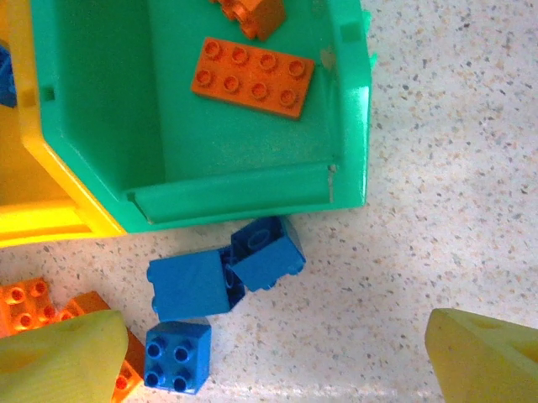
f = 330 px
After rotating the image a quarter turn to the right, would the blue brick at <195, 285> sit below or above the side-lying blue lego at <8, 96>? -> Below
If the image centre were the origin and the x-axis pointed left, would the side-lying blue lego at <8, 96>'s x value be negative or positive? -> Positive
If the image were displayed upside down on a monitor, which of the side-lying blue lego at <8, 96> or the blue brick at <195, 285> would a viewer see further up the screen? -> The blue brick
